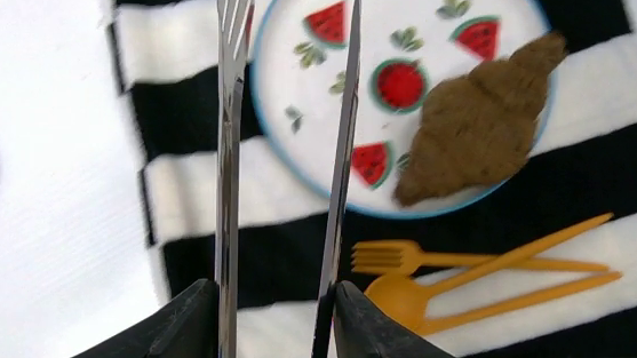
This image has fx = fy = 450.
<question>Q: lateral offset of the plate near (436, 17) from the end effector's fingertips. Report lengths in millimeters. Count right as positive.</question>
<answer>109</answer>
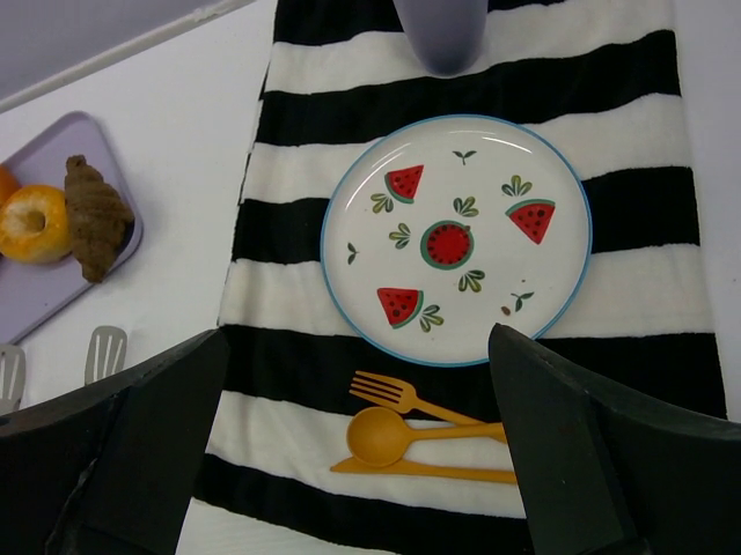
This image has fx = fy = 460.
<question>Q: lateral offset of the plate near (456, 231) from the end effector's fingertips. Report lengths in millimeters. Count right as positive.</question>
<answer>72</answer>
